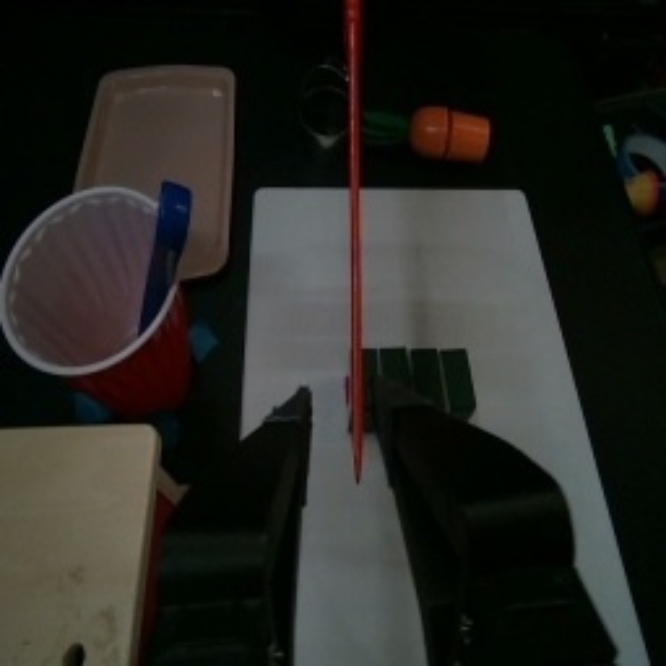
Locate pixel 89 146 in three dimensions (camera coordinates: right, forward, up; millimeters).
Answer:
(-259, 422, 154)

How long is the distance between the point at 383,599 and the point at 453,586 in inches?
8.44

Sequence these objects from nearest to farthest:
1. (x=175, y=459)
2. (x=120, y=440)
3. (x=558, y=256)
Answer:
(x=120, y=440) < (x=175, y=459) < (x=558, y=256)

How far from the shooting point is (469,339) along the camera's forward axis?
1.213 ft

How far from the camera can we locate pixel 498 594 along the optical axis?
6.9 cm

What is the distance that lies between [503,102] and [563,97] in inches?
3.10

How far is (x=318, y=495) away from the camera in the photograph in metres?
0.316

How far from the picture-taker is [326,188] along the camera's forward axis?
427mm

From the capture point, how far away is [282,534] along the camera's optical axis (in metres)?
0.089

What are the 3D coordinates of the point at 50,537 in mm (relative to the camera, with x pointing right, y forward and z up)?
(-130, 183, -68)

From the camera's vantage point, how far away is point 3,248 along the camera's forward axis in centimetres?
38.8

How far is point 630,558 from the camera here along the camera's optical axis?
0.307 metres

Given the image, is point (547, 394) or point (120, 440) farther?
point (547, 394)

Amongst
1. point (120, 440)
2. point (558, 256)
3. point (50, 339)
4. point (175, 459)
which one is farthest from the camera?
point (558, 256)

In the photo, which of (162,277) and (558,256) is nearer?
(162,277)

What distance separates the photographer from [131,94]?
466 millimetres

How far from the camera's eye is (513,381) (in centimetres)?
35.6

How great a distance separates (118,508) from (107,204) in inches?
6.31

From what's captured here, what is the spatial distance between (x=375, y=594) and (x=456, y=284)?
0.223m

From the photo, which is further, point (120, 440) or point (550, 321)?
point (550, 321)

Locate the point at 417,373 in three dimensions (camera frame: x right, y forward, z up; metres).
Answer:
(0.065, 0.312, -0.019)

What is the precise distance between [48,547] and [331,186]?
13.38 inches

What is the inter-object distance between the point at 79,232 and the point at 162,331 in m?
0.092
